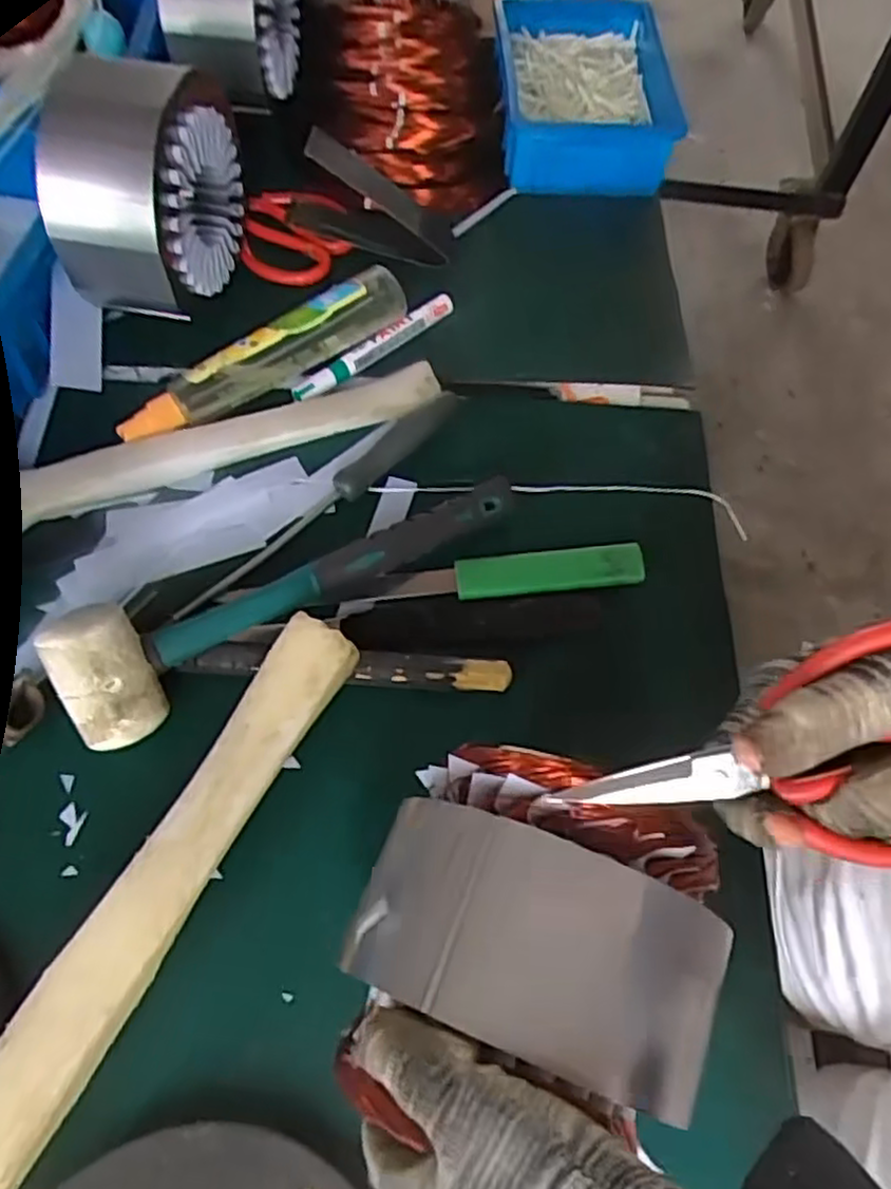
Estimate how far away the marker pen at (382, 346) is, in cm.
54.9
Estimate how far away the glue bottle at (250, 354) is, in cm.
52.6
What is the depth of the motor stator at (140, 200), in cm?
50.9
